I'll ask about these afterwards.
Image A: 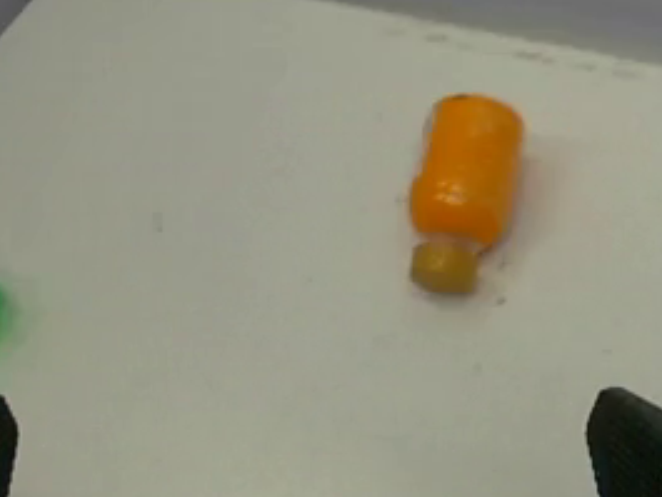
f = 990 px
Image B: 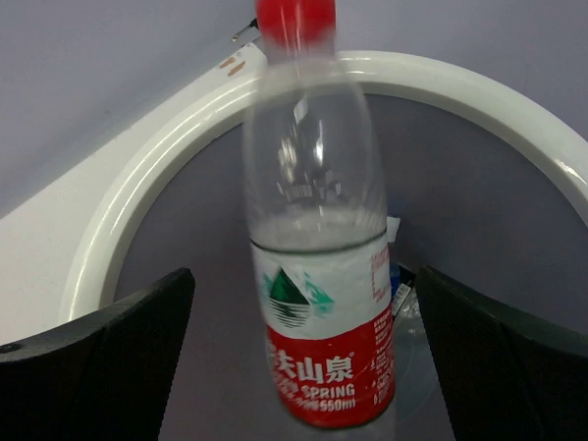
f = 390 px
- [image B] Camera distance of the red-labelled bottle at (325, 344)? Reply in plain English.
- The camera is 153 millimeters from the red-labelled bottle at (325, 344).
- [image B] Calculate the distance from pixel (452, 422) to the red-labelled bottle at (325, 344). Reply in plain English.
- I get 54 millimeters.
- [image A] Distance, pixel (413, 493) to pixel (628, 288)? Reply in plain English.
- Close to 175 millimeters.
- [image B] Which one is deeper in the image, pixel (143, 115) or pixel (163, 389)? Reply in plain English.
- Pixel (143, 115) is more distant.
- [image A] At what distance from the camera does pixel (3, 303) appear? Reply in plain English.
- Roughly 695 millimeters.
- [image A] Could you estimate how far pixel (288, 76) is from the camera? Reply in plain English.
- Somewhere near 774 millimeters.
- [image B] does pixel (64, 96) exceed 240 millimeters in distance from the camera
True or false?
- True
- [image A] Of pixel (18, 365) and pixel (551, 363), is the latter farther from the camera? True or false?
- False
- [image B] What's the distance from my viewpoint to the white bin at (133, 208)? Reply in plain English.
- It's roughly 185 millimeters from the lens.
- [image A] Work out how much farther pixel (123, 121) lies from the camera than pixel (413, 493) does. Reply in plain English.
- 253 millimeters farther.
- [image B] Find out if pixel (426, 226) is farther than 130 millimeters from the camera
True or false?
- True
